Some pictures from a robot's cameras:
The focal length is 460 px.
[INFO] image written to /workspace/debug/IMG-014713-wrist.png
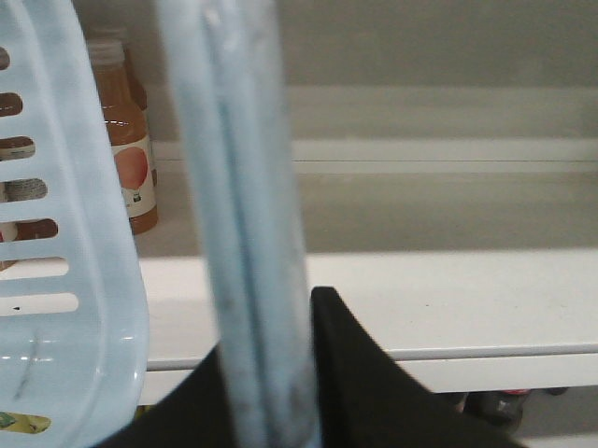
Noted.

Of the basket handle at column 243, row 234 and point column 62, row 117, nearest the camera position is the basket handle at column 243, row 234.
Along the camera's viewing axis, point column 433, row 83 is sixty-one centimetres out.
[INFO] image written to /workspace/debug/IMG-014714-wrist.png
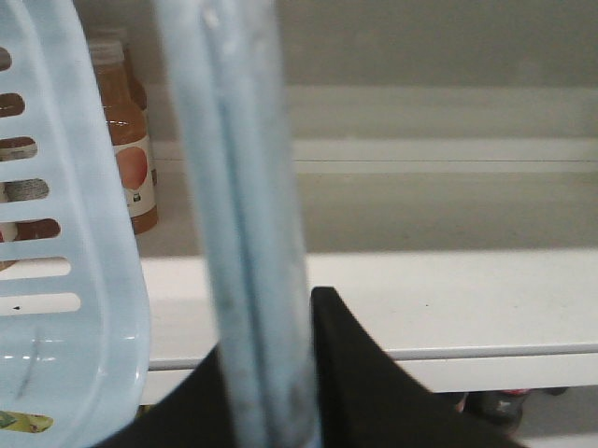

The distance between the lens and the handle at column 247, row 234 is six centimetres.
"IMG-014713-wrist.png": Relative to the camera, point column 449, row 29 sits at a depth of fifty-eight centimetres.
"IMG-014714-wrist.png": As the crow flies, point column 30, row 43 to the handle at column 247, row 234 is twelve centimetres.
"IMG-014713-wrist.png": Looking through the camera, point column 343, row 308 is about ten centimetres away.
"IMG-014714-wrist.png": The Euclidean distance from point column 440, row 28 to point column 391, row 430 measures sixty centimetres.
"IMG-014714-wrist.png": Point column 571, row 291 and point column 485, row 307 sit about nine centimetres from each other.
